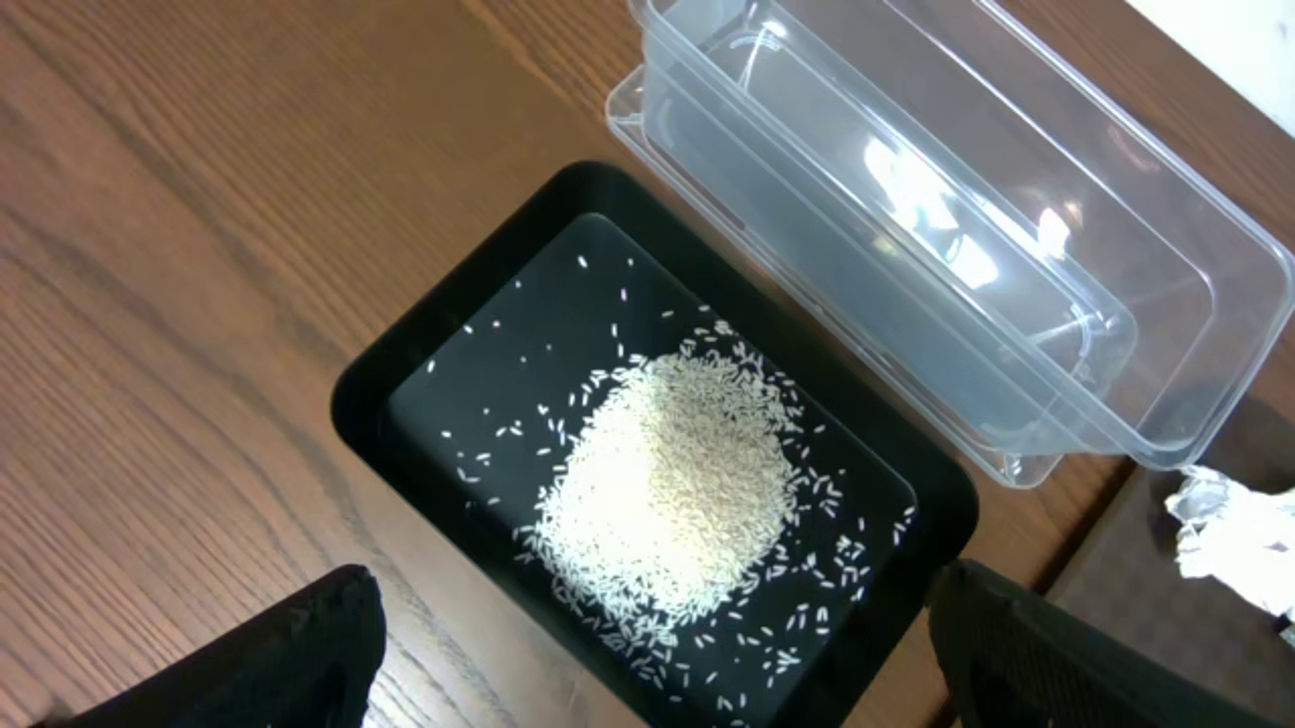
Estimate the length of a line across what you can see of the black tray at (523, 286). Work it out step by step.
Actual span ≈ 28.3 cm
Opposite edges: (453, 273), (879, 665)
Span in the image = sqrt((879 - 453)^2 + (665 - 273)^2) = 579 px
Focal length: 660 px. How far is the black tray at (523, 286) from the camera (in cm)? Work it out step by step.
Distance from the camera = focal length * actual span / span in the image = 660 * 28.3 / 579 = 32.3 cm
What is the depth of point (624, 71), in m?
0.40
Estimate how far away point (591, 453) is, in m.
0.34
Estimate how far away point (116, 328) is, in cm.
32.8
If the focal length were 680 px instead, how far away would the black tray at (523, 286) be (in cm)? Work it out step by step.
Distance from the camera = focal length * actual span / span in the image = 680 * 28.3 / 579 = 33.2 cm
